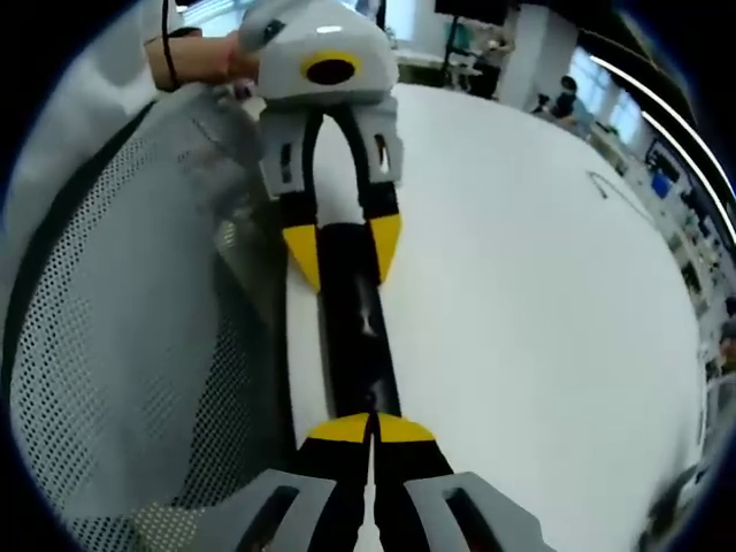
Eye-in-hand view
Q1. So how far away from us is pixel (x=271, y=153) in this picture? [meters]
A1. Pixel (x=271, y=153) appears at a camera distance of 0.12 m.

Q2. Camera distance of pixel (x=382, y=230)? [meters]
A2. Along the camera's viewing axis, pixel (x=382, y=230) is 0.15 m out.

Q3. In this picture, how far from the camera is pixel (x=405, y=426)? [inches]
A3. The camera is separated from pixel (x=405, y=426) by 3 in.

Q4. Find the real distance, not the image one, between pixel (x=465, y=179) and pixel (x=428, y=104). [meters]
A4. The direct distance between pixel (x=465, y=179) and pixel (x=428, y=104) works out to 0.32 m.

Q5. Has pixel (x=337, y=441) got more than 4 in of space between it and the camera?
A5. No

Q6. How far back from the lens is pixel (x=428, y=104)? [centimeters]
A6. The range from the camera to pixel (x=428, y=104) is 40 cm.

